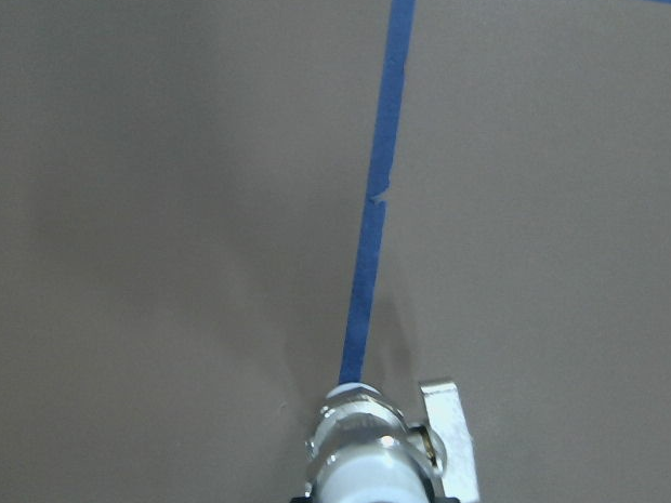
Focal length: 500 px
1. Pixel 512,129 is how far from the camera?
About 0.22 metres
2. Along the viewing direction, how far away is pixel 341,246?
About 0.22 metres
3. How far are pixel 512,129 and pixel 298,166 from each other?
About 0.10 metres
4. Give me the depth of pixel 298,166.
About 0.22 metres
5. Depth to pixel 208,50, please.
About 0.21 metres
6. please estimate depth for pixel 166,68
About 0.22 metres
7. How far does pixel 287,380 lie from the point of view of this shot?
About 0.23 metres
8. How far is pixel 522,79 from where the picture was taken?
About 0.22 metres
